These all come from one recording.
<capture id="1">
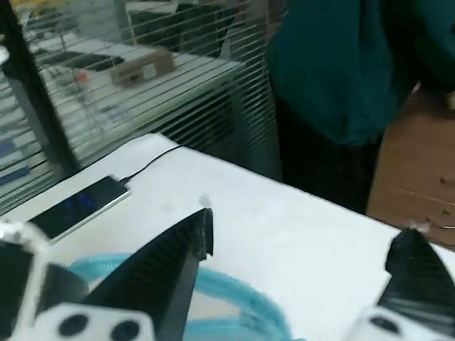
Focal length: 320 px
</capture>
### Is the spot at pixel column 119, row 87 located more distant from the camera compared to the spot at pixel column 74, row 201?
Yep.

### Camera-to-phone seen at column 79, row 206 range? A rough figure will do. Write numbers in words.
Fifty-two centimetres.

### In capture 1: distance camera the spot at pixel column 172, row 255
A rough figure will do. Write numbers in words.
Ten centimetres.

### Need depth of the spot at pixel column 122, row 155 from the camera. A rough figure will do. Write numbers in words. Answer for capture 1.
Sixty-four centimetres.

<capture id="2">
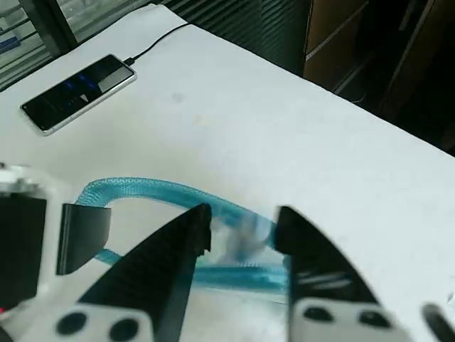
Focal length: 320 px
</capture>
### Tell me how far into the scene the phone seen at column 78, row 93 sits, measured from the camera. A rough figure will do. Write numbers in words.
Forty-eight centimetres.

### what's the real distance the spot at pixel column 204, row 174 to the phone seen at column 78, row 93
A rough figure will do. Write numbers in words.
Twenty-four centimetres.

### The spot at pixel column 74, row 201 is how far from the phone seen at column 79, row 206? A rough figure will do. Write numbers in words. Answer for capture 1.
Two centimetres.

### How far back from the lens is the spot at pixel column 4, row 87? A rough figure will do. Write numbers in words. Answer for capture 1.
Fifty-four centimetres.

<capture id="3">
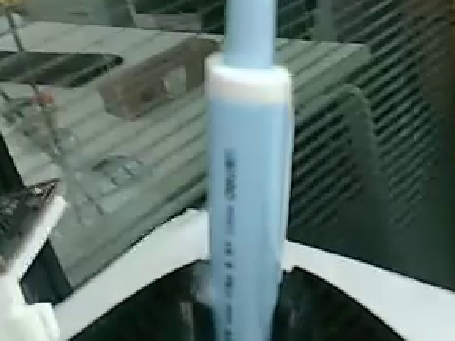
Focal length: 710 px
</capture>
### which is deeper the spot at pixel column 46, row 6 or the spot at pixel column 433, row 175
The spot at pixel column 433, row 175.

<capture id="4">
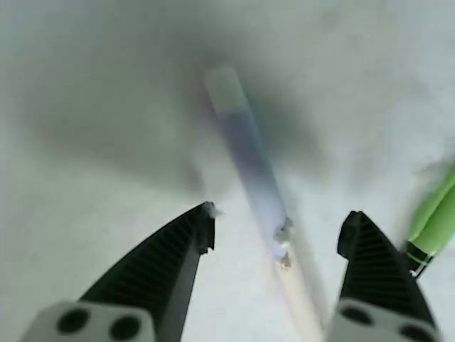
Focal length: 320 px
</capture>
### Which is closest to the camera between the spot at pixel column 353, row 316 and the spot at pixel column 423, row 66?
The spot at pixel column 353, row 316.

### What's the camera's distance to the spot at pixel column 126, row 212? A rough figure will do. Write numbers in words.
Seventeen centimetres.

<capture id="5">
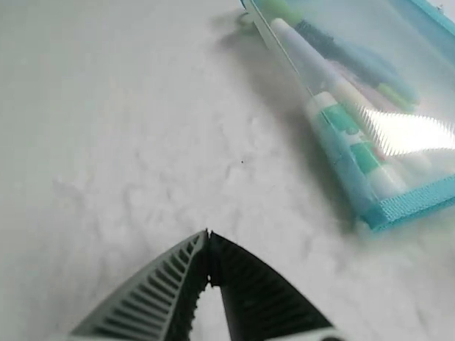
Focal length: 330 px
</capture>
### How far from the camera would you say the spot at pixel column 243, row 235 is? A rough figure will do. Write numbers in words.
Eighteen centimetres.

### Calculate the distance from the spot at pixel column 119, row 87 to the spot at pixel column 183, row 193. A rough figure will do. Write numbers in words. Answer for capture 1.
Thirty-three centimetres.

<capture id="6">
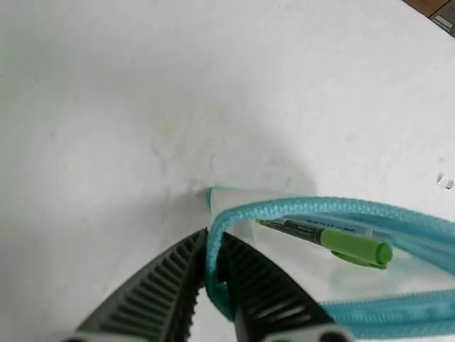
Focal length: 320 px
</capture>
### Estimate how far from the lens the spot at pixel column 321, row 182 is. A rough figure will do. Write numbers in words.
Thirty-two centimetres.

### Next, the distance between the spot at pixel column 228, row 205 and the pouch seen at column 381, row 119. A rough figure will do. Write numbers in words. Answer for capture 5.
Eleven centimetres.

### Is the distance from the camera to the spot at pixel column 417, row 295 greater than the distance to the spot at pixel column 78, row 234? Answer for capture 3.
Nope.

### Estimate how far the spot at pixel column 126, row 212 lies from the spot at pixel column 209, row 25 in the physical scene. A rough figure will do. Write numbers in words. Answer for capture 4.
Ten centimetres.

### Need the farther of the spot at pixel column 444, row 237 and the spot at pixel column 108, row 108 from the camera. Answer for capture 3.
The spot at pixel column 444, row 237.

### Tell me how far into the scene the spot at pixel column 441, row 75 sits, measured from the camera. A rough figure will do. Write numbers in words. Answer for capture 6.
Thirty-six centimetres.

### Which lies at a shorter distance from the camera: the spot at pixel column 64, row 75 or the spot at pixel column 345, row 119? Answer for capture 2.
The spot at pixel column 345, row 119.

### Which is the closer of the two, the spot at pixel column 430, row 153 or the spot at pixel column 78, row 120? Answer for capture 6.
The spot at pixel column 78, row 120.

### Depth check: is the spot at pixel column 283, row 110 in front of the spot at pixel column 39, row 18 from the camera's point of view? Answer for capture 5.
Yep.

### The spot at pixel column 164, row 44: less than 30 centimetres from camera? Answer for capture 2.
Nope.

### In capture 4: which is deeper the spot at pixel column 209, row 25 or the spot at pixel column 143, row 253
The spot at pixel column 209, row 25.

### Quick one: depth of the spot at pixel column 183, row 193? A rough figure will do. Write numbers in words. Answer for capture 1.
Fifty-three centimetres.

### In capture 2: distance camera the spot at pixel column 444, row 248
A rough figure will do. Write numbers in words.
Thirty-three centimetres.

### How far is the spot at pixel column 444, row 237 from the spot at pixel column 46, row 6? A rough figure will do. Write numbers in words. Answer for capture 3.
Eighty-one centimetres.

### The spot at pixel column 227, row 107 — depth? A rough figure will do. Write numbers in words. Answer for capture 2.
Forty-five centimetres.

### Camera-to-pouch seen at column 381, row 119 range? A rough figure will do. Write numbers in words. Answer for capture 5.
Twenty centimetres.

